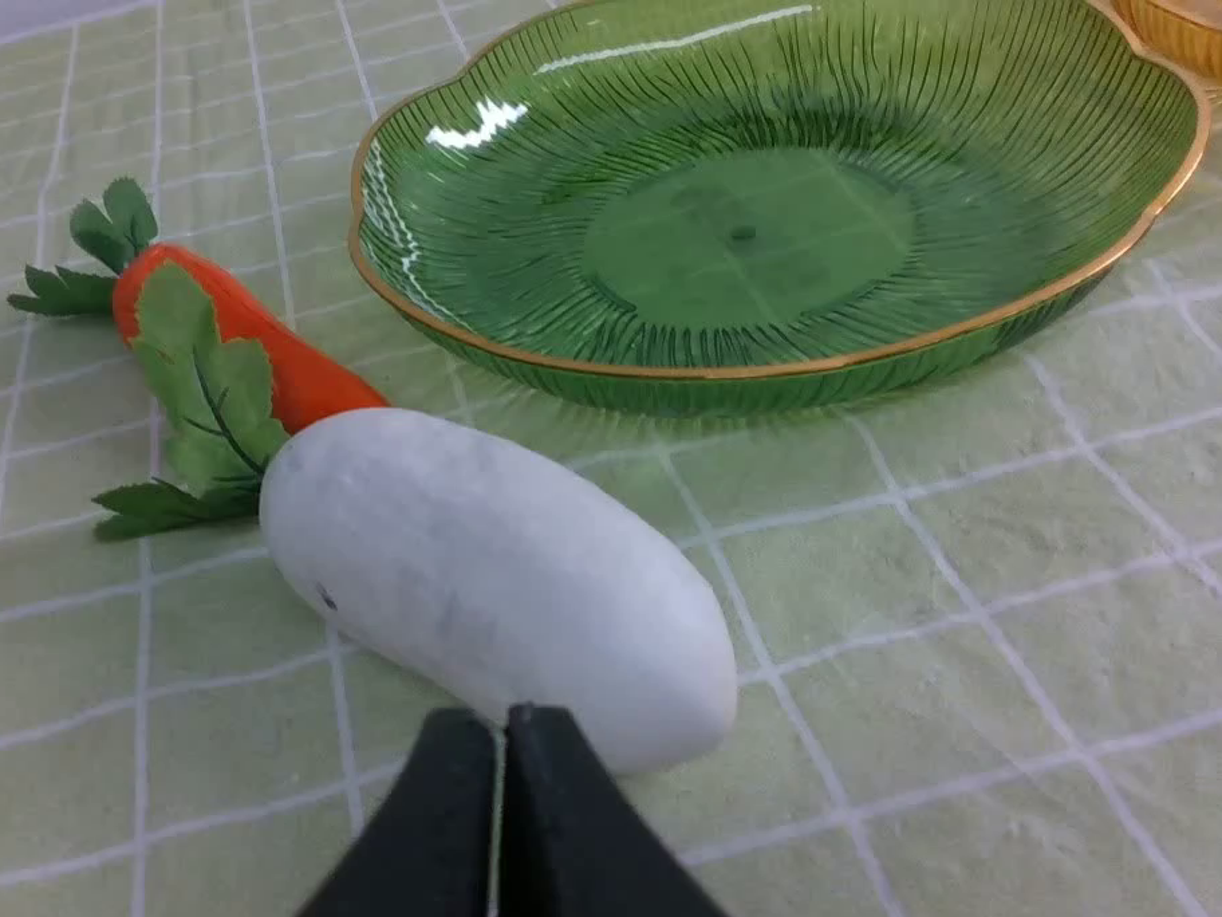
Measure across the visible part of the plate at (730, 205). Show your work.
Real span ~ 22.4 cm
Opposite edges: (354, 207), (1162, 207)
Span in pixels = 1162 - 354 = 808 px
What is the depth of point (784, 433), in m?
0.319
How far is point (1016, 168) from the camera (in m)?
0.386
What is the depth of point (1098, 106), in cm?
36.5
